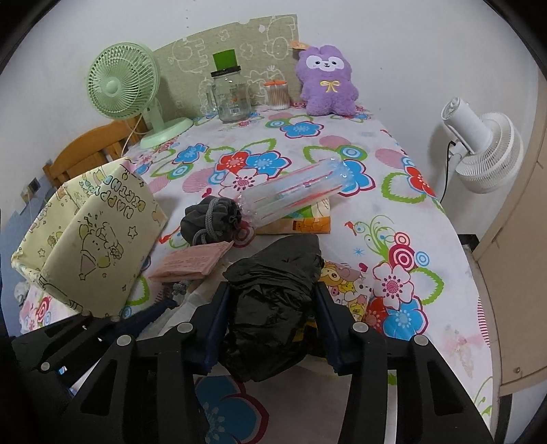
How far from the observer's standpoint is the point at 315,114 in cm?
41.0

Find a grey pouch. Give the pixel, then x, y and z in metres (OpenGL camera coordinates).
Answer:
(209, 222), at (-0.055, 0.010, -0.179)

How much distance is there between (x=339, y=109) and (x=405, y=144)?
13.43 inches

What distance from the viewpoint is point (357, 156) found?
0.28m

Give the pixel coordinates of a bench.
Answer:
(455, 266)

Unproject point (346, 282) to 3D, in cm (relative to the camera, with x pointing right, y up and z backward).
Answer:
(5.1, -3.3, -13.3)

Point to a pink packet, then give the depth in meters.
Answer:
(191,261), 0.152 meters

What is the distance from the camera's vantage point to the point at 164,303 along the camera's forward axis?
0.13 meters

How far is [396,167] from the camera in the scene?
25.3cm

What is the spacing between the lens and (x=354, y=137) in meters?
0.32

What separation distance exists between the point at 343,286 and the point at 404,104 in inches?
25.51

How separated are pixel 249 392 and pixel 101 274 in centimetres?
15.4

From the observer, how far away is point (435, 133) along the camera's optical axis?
49.4 centimetres

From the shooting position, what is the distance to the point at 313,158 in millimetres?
285

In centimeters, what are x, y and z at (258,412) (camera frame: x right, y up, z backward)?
(-0.9, -11.8, -10.2)

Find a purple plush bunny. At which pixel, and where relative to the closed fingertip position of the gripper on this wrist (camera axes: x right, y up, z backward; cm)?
(328,82), offset (12.5, 37.3, -23.7)

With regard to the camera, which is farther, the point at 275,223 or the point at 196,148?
the point at 196,148

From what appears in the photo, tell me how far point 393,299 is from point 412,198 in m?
0.14

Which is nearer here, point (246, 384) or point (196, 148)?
point (246, 384)

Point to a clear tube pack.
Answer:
(291, 195)

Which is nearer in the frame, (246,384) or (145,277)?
(246,384)

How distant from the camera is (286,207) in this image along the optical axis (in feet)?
0.55

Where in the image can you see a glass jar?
(231, 99)
